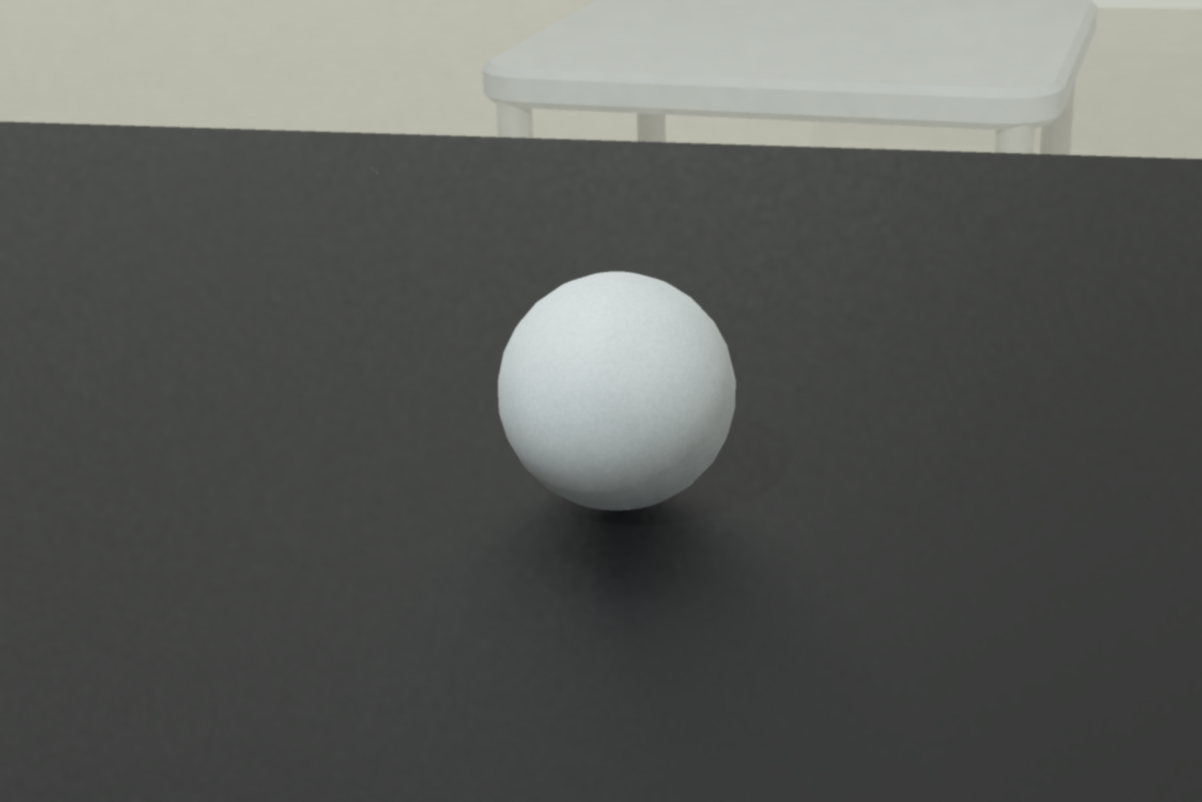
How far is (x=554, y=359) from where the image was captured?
336mm

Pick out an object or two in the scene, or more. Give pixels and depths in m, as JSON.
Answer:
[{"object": "ball", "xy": [616, 391], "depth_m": 0.332}]

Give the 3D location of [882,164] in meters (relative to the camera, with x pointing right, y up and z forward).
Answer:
(0.084, 0.071, 0.588)

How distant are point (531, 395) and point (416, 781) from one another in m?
0.086

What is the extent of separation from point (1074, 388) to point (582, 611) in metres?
0.141

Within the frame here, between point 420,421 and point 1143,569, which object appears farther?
point 420,421

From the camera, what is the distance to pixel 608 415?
0.333 meters

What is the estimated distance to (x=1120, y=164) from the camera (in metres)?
0.582

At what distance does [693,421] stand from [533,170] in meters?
0.266

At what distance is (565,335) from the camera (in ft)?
1.105

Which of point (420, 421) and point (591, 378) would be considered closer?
point (591, 378)

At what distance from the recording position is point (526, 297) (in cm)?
47.6

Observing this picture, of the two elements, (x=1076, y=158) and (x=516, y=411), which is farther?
(x=1076, y=158)

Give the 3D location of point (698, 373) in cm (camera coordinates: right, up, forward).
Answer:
(1.7, 0.5, 33.8)

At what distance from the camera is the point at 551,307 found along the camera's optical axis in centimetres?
34.3

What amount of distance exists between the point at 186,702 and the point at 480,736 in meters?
0.046

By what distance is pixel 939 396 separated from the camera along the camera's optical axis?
16.03 inches

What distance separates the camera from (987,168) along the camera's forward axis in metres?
0.581
